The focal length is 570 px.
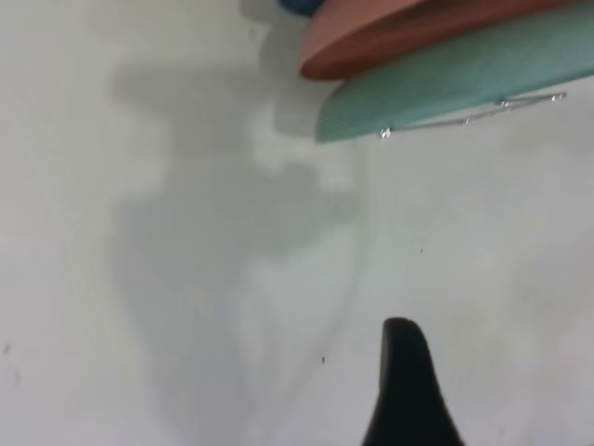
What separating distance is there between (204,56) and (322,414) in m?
0.267

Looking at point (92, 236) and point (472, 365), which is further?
point (472, 365)

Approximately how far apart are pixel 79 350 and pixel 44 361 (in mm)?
25

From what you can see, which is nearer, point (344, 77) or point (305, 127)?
point (344, 77)

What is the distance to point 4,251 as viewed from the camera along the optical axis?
379mm

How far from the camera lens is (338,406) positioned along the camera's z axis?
42.3cm

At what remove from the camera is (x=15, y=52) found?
0.358 meters

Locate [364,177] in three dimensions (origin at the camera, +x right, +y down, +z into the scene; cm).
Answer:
(4.2, -3.6, 39.7)

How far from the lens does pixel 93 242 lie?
384 millimetres

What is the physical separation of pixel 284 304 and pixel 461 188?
151 mm

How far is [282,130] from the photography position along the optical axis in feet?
1.263

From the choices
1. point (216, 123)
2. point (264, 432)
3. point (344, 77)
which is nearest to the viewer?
point (344, 77)

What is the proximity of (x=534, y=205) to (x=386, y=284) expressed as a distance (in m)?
0.121

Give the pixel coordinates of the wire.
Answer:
(463, 119)

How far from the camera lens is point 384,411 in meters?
0.093

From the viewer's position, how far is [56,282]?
386 mm

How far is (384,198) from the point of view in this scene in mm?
401

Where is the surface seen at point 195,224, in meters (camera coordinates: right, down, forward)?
(-0.074, -0.004, 0.389)
